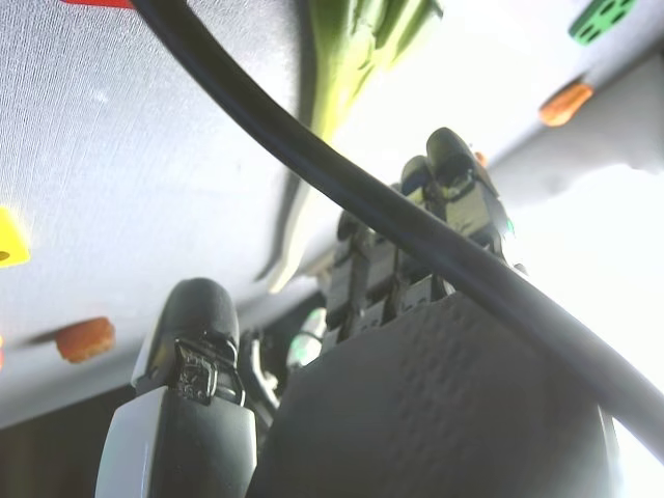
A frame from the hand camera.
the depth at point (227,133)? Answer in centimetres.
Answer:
Approx. 17.6 cm.
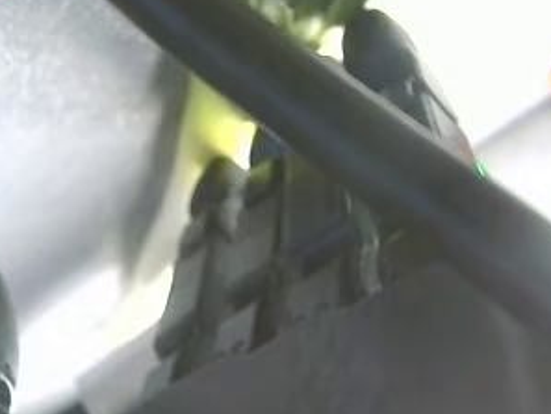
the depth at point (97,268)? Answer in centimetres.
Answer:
Approx. 30.3 cm.
